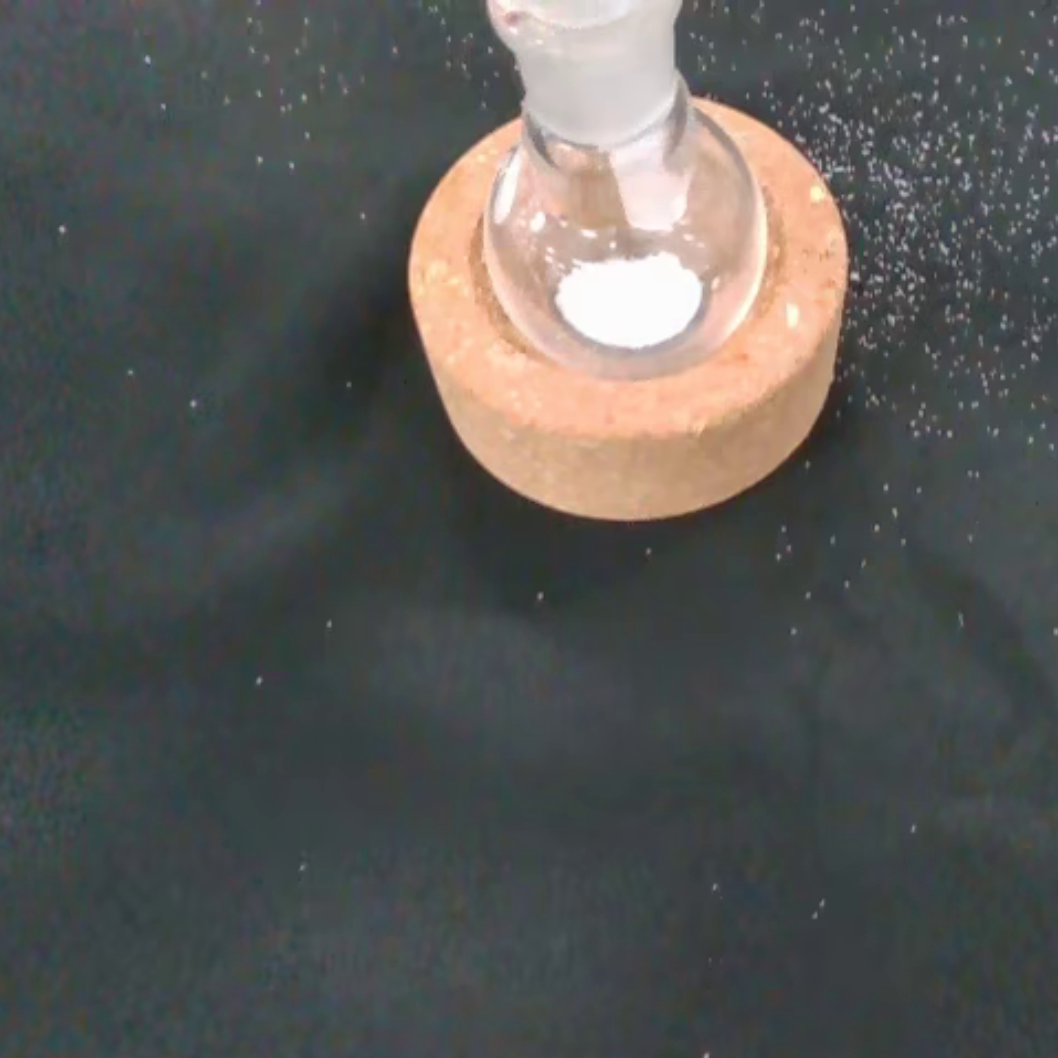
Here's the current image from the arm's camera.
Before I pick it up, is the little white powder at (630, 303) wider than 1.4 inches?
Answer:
no
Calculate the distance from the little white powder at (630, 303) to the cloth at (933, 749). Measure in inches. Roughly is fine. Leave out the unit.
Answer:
4
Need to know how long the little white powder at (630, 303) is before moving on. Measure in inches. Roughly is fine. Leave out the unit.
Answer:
1
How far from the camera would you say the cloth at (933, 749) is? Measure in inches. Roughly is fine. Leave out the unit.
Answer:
9
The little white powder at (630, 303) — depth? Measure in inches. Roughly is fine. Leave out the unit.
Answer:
9
